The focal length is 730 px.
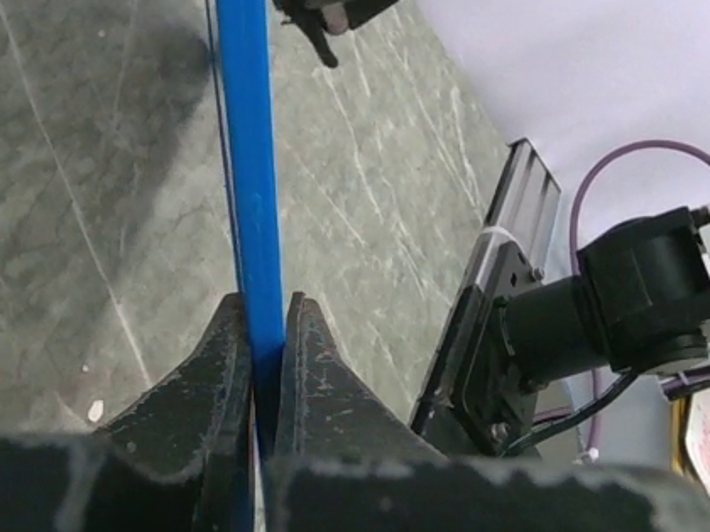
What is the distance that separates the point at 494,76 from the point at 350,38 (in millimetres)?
232

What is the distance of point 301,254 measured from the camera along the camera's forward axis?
1.248 ft

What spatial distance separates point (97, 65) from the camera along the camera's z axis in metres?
0.311

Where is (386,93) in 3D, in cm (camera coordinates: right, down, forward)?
(2.2, -12.7, 53.2)

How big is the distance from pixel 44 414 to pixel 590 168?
632 millimetres

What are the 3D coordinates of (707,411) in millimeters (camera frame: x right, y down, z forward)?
(382, 157, 824)

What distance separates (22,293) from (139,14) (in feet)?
0.547

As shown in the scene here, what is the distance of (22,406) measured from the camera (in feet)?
0.762

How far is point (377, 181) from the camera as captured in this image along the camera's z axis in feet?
1.559

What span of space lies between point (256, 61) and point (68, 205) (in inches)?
8.39

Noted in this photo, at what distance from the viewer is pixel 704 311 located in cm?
41.2

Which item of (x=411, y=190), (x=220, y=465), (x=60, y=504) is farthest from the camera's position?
(x=411, y=190)

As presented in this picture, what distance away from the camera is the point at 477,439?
0.440 m

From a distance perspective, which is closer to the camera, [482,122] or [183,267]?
[183,267]

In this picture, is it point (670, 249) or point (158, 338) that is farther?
point (670, 249)

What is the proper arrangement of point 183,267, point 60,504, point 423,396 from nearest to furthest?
1. point 60,504
2. point 183,267
3. point 423,396

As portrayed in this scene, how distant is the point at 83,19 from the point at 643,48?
0.523m

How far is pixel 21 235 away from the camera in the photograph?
25.3 cm

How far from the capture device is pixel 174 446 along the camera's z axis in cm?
7.4

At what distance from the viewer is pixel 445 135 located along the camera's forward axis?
59.1 centimetres

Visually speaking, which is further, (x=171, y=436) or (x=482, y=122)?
(x=482, y=122)

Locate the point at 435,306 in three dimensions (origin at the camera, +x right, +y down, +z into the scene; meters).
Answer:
(0.050, 0.025, 0.473)

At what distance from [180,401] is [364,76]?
17.75 inches
